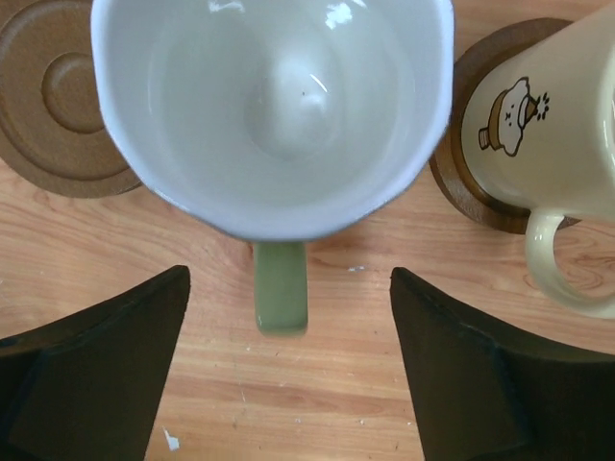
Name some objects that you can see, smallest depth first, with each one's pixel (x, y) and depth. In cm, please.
1. white mug: [538, 132], 13.0 cm
2. brown wooden coaster: [53, 133], 19.5 cm
3. brown wooden coaster: [450, 170], 19.8 cm

